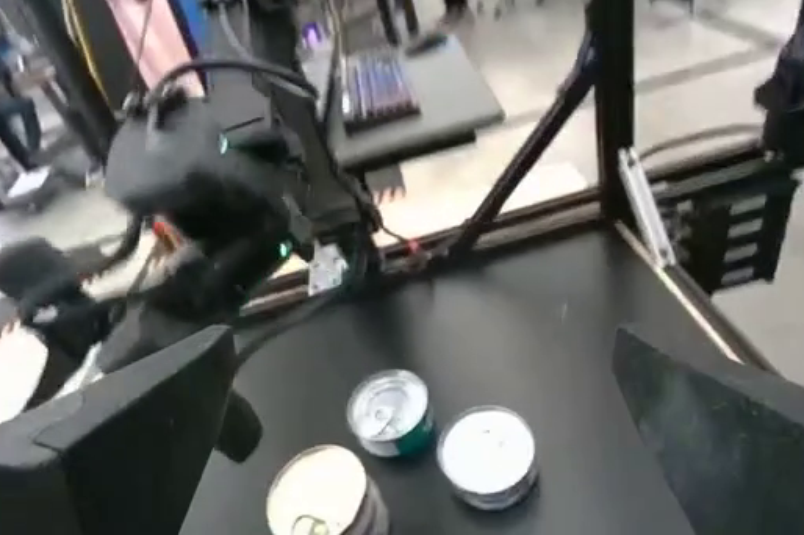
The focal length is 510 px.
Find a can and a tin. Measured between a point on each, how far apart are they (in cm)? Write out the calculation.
Can: at (487, 451), depth ≈ 44.8 cm
Tin: at (323, 502), depth ≈ 41.0 cm
Gap across the image ≈ 14.4 cm
Depth gap = 44.8 - 41.0 = 3.8 cm
Distance = √(gap across the image² + depth gap²) = √(14.4² + 3.8²) = 14.9 cm
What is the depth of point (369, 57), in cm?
129.4
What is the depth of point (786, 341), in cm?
136.7
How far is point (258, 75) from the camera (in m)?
0.39
